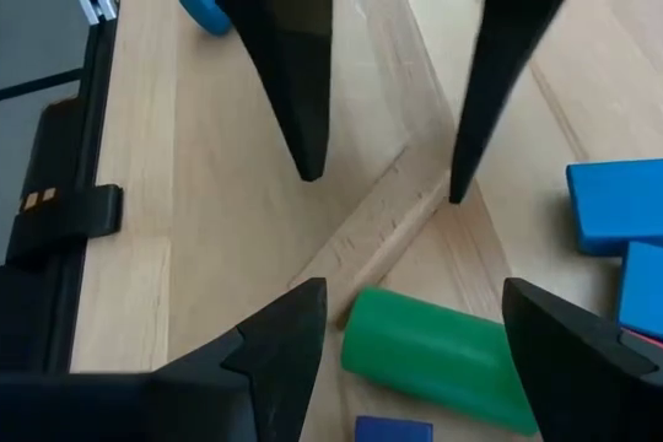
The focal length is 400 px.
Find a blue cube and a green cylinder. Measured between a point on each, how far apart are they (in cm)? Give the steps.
Blue cube: at (635, 201), depth ≈ 13.2 cm
Green cylinder: at (425, 349), depth ≈ 12.0 cm
Difference across the image ≈ 8.5 cm
Depth difference = 13.2 - 12.0 = 1.2 cm
Distance = sqrt(difference across the image^2 + depth difference^2) = sqrt(8.5^2 + 1.2^2) = 8.6 cm
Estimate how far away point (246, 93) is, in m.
0.211
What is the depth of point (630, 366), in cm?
6.1
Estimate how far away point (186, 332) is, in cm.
15.9
